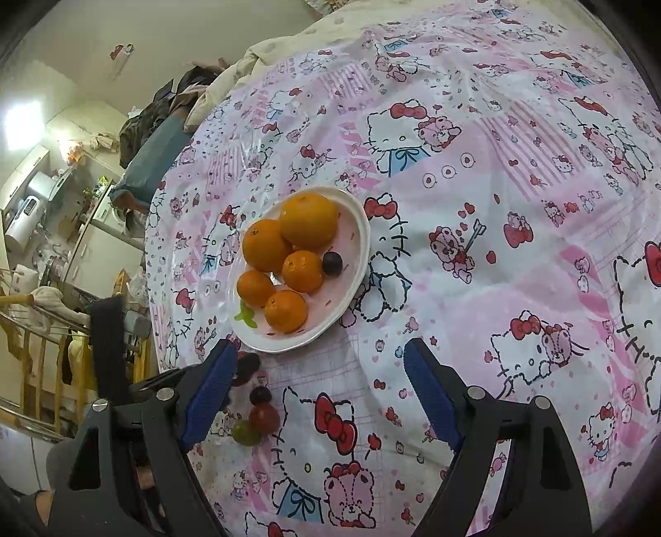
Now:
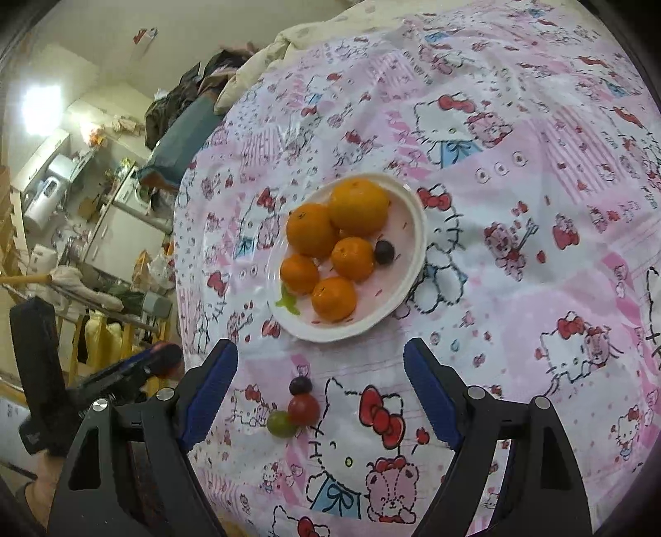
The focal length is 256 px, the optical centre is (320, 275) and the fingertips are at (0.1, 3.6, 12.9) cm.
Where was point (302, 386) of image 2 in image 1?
[262, 395]
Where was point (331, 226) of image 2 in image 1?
[282, 241]
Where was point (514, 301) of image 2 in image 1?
[462, 304]
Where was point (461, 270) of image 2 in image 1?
[405, 277]
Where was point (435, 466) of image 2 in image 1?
[388, 471]
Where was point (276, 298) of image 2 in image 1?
[235, 312]
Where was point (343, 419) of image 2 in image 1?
[301, 426]
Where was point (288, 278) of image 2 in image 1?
[244, 292]
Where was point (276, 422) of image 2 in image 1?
[240, 431]
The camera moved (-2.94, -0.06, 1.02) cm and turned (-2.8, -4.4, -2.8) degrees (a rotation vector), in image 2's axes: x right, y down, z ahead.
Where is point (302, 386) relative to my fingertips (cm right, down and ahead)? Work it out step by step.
Same point in image 1: (262, 395)
Lens distortion: too large to triangulate
Estimated depth ≈ 23.3 cm
Right of the camera ≈ -1.8 cm
Down from the camera ≈ 10.8 cm
From the fingertips = (right, down, depth) − fingertips = (-1.8, 10.8, 23.3) − (0.1, 3.6, 12.9) = (-1.9, 7.2, 10.4) cm
Is that point where the fingertips would close? no
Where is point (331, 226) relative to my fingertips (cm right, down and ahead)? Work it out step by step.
Same point in image 1: (282, 241)
Lens distortion: small
With the camera's turn undone = (282, 241) rotated by (2.8, 4.4, 2.8) degrees = (304, 227)
Parallax in x = 304 − 331 = -27 px
Pixels from centre = 304 − 320 = -16 px
Depth = (focal length × move right − pixels from centre × move ahead) ÷ parallax = (256 × (-2.94) − (-16) × 1.02) ÷ (-27) = (-752.64 − (-16.32)) ÷ (-27) = -736.32 ÷ (-27) = 27.3 cm
Right of the camera = (x − centre x) × depth ÷ focal length = (331 − 320) × 27.3 ÷ 256 = 1.2 cm
Down from the camera = (y − centre y) × depth ÷ focal length = (226 − 275) × 27.3 ÷ 256 = -5.2 cm
From the fingertips = (right, down, depth) − fingertips = (1.2, -5.2, 27.3) − (0.1, 3.6, 12.9) = (1.1, -8.8, 14.4) cm
Is that point where the fingertips would close? no
